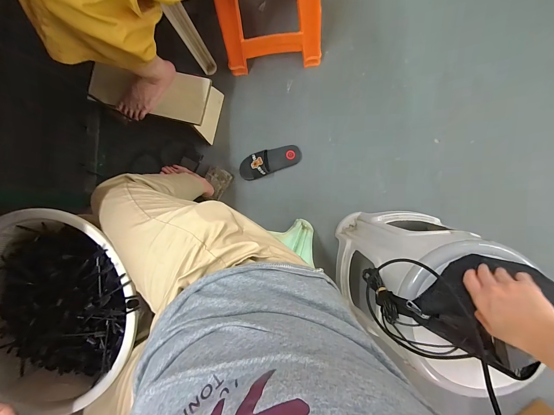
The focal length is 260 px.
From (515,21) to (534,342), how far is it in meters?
1.891

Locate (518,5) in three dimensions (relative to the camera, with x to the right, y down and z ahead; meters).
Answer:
(1.280, -1.072, 1.377)

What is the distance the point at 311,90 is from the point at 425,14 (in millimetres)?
485

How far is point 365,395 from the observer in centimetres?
14.8

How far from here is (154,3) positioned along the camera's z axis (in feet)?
1.719

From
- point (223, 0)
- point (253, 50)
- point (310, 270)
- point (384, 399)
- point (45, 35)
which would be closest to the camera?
point (384, 399)

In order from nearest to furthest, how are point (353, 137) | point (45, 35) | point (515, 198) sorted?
1. point (45, 35)
2. point (353, 137)
3. point (515, 198)

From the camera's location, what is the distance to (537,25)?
1354mm

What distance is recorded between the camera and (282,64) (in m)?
0.995

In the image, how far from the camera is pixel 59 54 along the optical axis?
49.5 cm

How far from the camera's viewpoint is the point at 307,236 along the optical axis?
0.797 metres

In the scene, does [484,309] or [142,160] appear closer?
[484,309]

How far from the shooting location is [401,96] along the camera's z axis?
3.163 feet

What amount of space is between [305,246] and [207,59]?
0.783m

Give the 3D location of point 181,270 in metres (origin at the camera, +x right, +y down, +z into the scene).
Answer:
(-0.133, 0.089, 0.363)

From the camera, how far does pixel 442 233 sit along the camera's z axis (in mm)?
579

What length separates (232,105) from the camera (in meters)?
1.003

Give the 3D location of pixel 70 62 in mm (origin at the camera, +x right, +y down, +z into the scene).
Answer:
(-410, -288, 517)

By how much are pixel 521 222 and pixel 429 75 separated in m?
1.209

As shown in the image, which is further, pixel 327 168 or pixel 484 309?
pixel 327 168

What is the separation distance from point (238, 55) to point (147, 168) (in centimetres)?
57.0

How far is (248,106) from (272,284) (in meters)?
0.847

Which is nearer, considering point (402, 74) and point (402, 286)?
point (402, 286)
